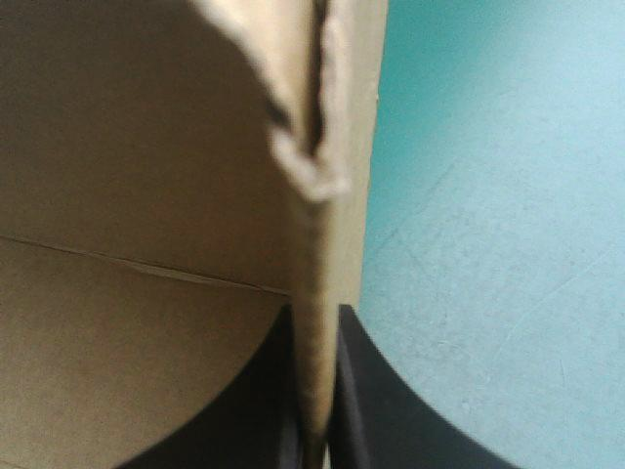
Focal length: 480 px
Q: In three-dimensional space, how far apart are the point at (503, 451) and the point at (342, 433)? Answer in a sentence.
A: The straight-line distance between the point at (503, 451) and the point at (342, 433) is 16.3 cm.
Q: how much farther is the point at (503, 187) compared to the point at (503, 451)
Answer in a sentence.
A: Taking the point at (503, 451) as the reference, the point at (503, 187) is farther away by 6.9 cm.
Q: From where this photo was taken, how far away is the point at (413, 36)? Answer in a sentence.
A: From where the picture was taken, the point at (413, 36) is about 34.6 cm away.
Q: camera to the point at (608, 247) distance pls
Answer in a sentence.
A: The range from the camera to the point at (608, 247) is 25.3 cm.
